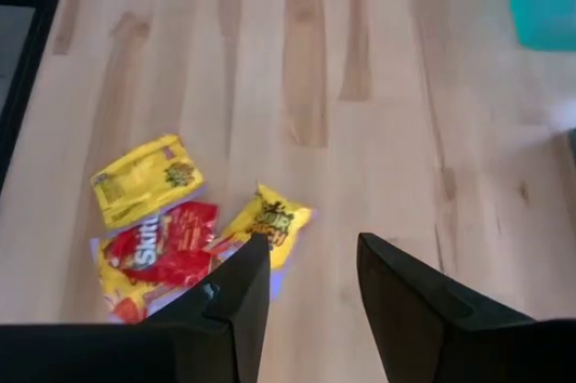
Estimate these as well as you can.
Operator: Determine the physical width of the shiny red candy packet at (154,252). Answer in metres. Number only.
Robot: 0.062
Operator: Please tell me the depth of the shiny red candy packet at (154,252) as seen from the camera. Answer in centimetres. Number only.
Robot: 24.9
